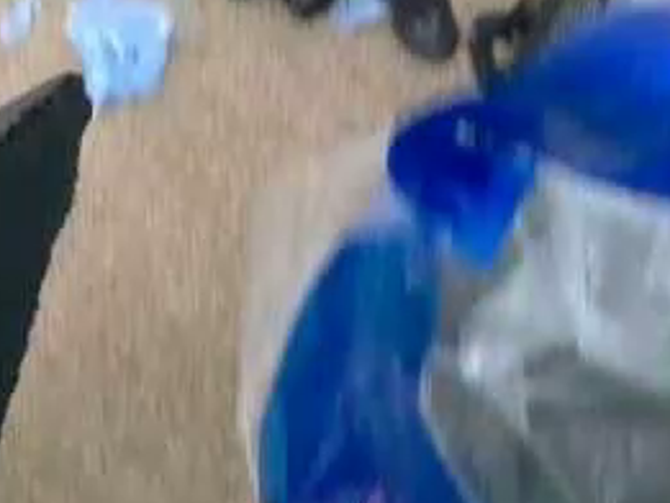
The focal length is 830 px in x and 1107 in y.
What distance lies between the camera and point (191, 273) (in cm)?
44.8

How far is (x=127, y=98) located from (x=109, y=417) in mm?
139

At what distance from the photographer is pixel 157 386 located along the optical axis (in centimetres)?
42.1

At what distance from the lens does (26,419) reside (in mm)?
397

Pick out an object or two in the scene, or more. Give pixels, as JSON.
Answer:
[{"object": "garbage bag", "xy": [635, 340]}]

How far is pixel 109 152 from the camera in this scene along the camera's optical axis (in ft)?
1.50

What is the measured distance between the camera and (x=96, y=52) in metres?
0.47

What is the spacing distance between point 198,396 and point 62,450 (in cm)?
6.7

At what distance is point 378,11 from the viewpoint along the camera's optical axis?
551 millimetres

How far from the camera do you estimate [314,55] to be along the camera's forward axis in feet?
1.72

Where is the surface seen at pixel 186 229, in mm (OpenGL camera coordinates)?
(-81, 9, -457)

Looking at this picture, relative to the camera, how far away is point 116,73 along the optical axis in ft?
1.54

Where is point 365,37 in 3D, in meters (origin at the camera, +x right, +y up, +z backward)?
(0.021, 0.106, -0.544)
